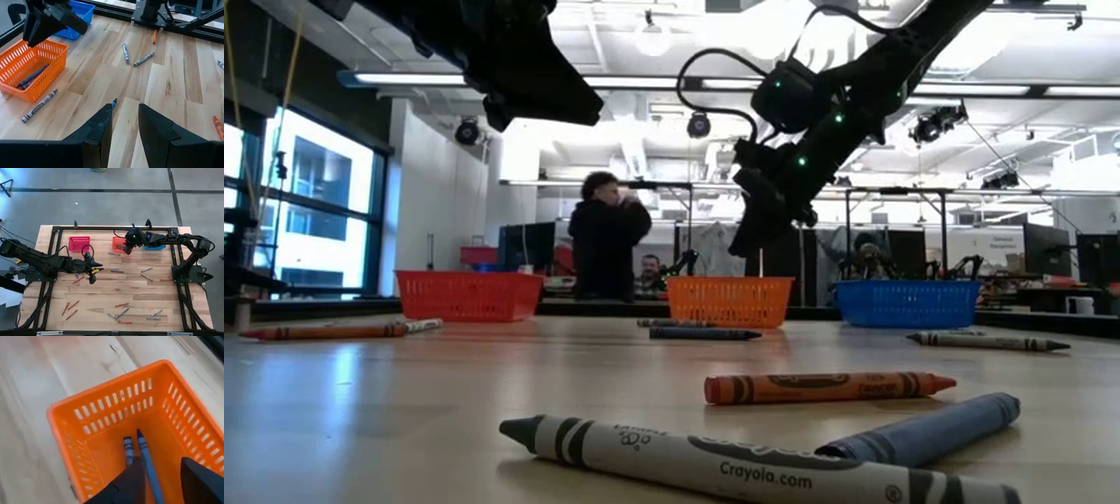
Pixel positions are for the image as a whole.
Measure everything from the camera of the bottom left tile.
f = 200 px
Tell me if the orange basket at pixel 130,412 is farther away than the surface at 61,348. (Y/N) N
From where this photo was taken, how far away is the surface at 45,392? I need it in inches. 9.8
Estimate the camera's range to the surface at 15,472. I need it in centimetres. 21.0
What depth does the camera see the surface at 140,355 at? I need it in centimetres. 25.7
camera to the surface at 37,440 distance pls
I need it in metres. 0.223
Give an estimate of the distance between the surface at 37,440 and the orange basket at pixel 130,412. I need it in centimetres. 10.0
